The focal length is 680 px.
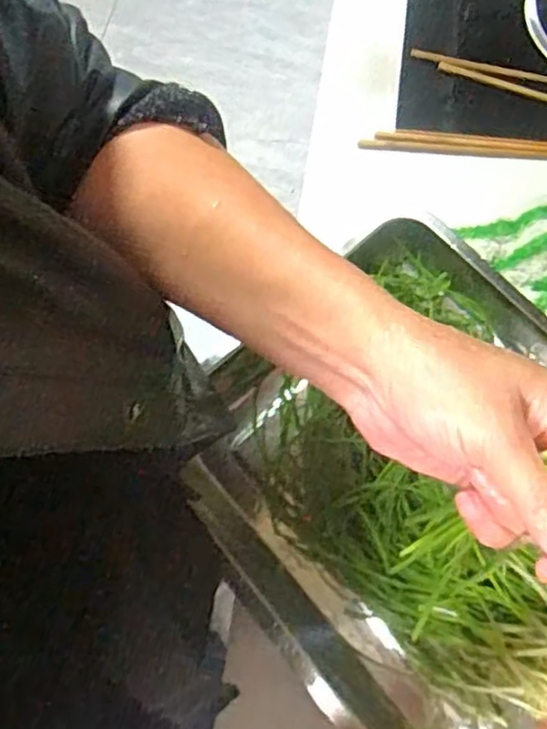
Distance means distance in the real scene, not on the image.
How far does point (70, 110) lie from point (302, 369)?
0.153 meters

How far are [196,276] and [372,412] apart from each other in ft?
0.335

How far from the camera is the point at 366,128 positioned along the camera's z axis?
0.628 m

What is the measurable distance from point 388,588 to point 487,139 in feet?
1.325

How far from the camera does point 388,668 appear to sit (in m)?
0.510

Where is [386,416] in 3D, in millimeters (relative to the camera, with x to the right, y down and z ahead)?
(48, 19, 289)

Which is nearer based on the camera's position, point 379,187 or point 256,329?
point 256,329

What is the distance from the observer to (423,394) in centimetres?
26.8

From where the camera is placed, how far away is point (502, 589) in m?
0.458

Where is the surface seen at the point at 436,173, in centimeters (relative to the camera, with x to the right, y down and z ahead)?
(15.7, -18.6, 62.5)

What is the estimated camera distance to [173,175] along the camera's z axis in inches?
12.39

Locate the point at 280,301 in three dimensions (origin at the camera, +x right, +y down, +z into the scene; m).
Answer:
(0.004, -0.030, 0.307)

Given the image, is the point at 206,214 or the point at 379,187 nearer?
the point at 206,214

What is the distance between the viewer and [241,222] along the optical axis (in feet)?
1.024

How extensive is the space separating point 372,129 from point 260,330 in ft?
1.276

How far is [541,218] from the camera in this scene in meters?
0.556

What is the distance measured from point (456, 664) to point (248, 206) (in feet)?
1.141

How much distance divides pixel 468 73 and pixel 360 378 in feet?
1.563

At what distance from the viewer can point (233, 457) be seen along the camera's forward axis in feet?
1.869

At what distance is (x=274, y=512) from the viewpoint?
548mm
